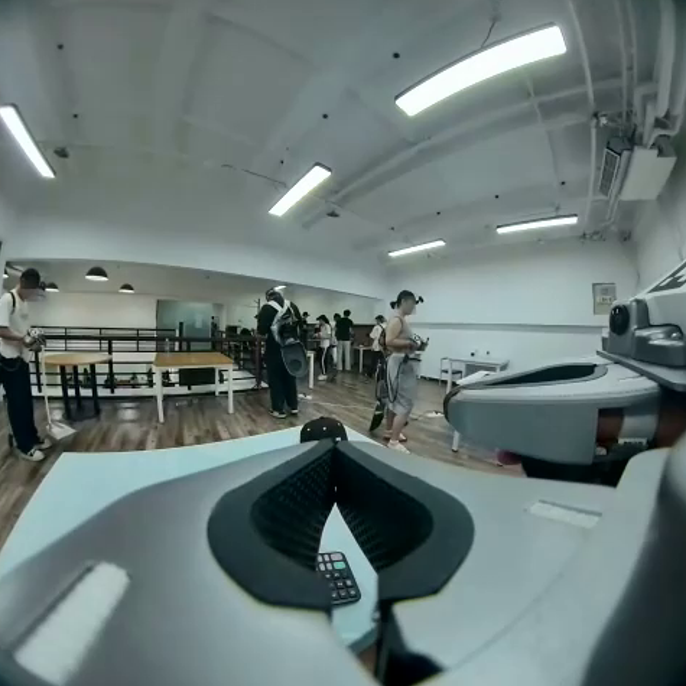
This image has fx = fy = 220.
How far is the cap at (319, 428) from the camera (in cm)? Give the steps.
Real size ≈ 16.2 cm
Endpoints: (301, 430), (345, 427)
Size in pixels = √((345 - 301)² + (430 - 427)²) = 44 px
Distance from the camera = focal length × real size / size in pixels = 220 × 16.2 / 44 = 81.0 cm
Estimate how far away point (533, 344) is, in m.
3.537
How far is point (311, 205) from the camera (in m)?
3.703
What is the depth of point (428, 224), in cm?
386.0
